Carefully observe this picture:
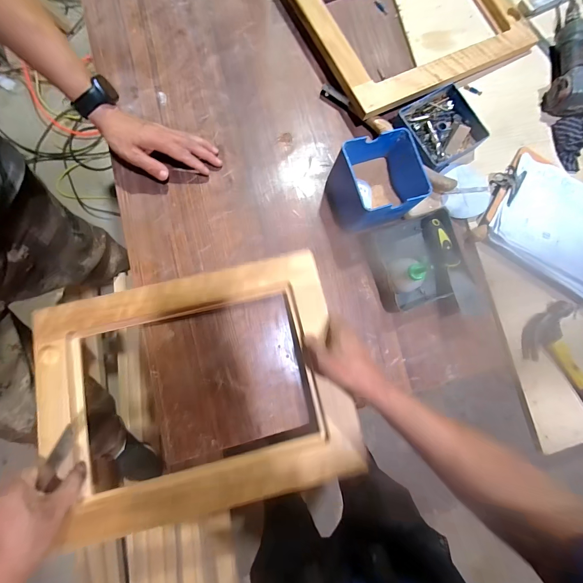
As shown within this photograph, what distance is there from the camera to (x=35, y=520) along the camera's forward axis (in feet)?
1.04

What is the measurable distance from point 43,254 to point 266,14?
2.277 feet

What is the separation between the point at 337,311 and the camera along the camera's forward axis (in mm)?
517

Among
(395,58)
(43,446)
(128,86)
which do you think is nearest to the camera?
(43,446)

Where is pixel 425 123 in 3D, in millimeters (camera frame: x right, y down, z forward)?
(265, -334, 563)

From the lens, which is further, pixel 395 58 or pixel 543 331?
pixel 395 58

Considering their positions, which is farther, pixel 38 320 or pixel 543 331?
pixel 543 331

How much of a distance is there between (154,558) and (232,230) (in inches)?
43.16

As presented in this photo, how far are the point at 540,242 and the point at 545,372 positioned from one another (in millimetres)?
245

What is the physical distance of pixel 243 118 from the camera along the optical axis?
0.54 metres

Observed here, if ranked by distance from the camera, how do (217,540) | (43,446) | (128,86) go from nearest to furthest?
1. (43,446)
2. (128,86)
3. (217,540)

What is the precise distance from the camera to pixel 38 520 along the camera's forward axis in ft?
1.05

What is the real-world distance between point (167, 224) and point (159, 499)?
0.44m

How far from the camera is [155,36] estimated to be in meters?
0.54

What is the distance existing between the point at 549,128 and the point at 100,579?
176.2 cm

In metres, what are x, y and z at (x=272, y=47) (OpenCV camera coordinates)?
(-0.041, -0.494, 0.566)

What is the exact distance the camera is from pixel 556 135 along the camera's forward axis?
0.59 meters

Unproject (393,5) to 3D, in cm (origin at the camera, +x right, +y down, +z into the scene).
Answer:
(21.7, -61.2, 60.6)

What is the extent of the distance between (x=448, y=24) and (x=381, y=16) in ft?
0.47

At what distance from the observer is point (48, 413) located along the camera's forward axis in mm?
405

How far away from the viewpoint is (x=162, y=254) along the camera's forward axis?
1.617 feet

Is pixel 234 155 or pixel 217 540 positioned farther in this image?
pixel 217 540

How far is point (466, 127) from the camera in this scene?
21.08 inches
